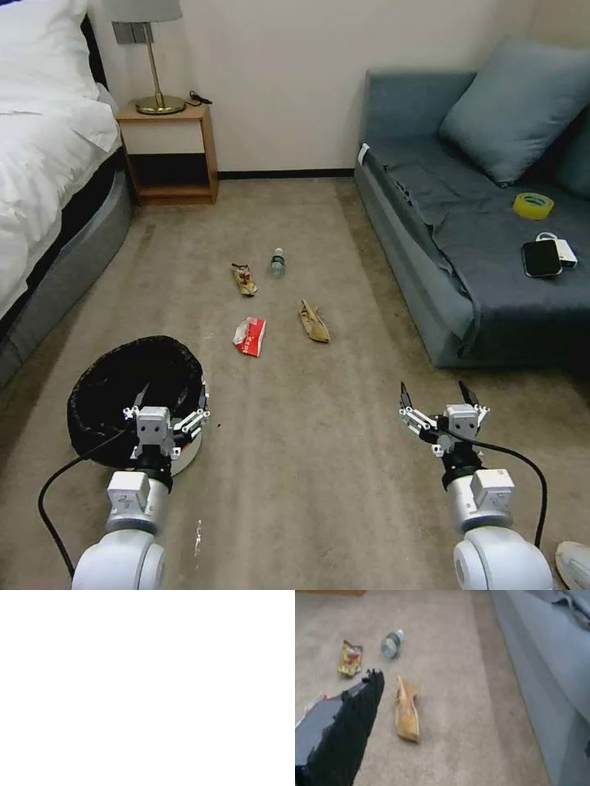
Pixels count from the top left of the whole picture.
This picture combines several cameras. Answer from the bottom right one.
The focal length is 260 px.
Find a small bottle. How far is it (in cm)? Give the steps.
Position in the image: (393, 644)
Edge pixels: (381, 641), (401, 646)
Size in pixels = √((401 − 381)² + (646 − 641)²) = 21 px
True size ≈ 7.6 cm
Depth = focal length × true size ÷ size in pixels = 260 × 7.6 ÷ 21 = 94.1 cm
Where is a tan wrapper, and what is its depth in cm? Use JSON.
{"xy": [407, 709], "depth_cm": 69.7}
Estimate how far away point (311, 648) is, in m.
1.022
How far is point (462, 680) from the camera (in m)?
0.943
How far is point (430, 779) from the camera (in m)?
0.608
